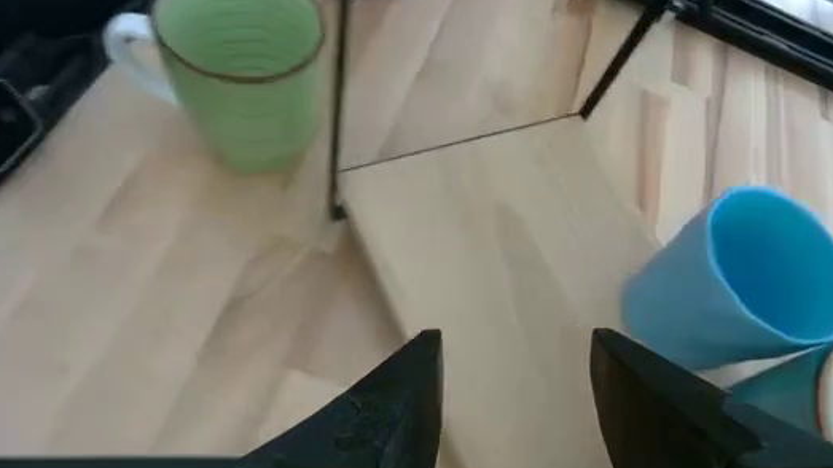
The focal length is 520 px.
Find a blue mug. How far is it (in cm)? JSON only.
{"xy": [712, 325], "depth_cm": 26.6}
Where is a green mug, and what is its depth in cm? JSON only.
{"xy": [234, 31], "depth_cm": 30.6}
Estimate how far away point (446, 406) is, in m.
0.281
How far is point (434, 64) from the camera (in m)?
0.443
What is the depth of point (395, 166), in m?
0.336
